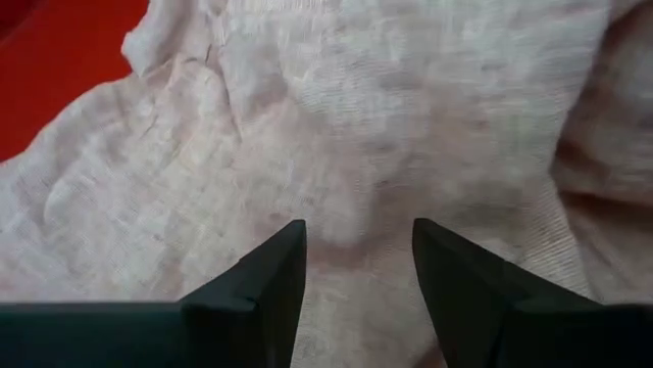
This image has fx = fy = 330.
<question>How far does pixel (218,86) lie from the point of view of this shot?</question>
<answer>0.170 metres</answer>
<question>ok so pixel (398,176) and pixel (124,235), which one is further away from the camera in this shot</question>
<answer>pixel (124,235)</answer>
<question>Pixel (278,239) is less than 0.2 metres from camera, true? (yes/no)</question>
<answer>yes</answer>
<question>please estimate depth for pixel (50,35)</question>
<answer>0.262 metres</answer>
